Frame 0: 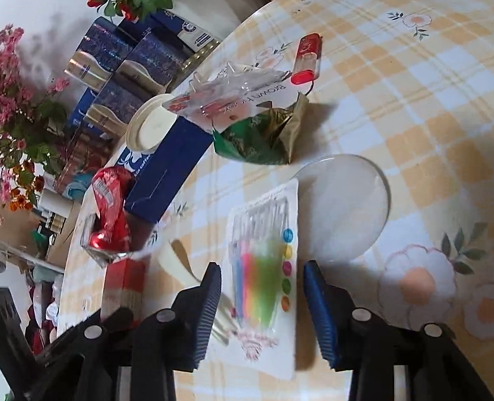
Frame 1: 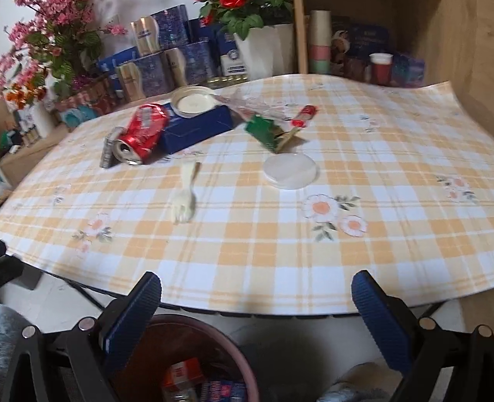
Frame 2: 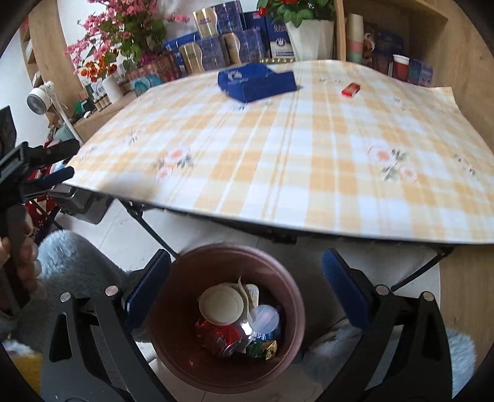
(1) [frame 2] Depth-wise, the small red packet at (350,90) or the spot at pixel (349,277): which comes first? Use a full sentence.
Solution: For the small red packet at (350,90) versus the spot at pixel (349,277), closer to the camera is the spot at pixel (349,277).
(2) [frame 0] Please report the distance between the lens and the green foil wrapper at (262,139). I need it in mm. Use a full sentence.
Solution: From the lens, the green foil wrapper at (262,139) is about 139 millimetres away.
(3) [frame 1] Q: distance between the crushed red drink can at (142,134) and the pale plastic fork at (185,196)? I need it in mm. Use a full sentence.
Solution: The crushed red drink can at (142,134) and the pale plastic fork at (185,196) sit about 132 millimetres from each other.
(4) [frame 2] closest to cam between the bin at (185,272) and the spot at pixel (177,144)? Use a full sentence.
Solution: In the depth comparison of the bin at (185,272) and the spot at pixel (177,144), the closer one is the spot at pixel (177,144).
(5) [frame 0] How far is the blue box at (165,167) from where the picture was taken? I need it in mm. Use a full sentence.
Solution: The range from the camera to the blue box at (165,167) is 240 millimetres.
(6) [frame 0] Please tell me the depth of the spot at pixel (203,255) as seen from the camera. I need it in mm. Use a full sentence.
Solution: Along the camera's viewing axis, the spot at pixel (203,255) is 185 millimetres out.
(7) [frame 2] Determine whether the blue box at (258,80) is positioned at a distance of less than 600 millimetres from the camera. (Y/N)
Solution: Y
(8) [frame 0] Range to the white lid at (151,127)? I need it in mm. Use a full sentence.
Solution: Looking through the camera, the white lid at (151,127) is about 316 millimetres away.
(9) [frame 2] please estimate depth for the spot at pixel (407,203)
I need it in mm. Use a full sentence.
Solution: The camera's distance to the spot at pixel (407,203) comes out to 138 millimetres.
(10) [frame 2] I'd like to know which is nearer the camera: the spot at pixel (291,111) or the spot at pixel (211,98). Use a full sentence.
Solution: In the depth comparison of the spot at pixel (291,111) and the spot at pixel (211,98), the closer one is the spot at pixel (291,111).
